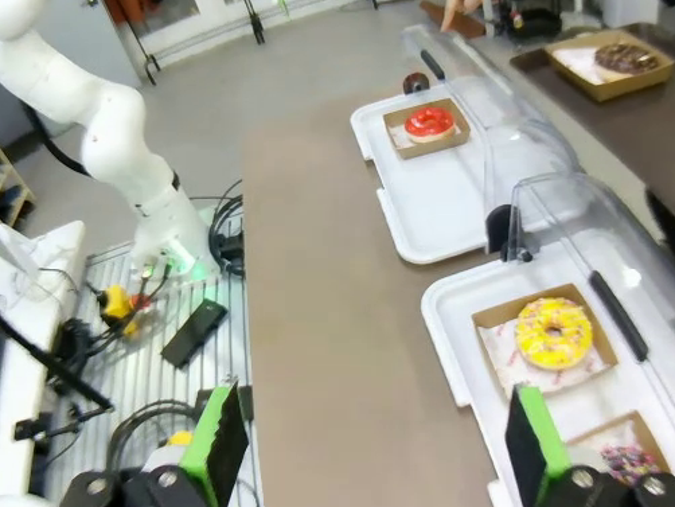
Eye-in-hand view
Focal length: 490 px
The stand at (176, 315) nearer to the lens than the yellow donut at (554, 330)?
No.
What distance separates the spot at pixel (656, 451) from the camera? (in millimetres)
399 mm.
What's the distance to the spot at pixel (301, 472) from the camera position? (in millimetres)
540 mm.
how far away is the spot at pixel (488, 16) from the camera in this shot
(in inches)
113.5 in.
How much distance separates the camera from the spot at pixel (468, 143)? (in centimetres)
85.4 cm.
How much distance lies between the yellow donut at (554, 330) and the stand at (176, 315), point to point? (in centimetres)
73.1 cm.
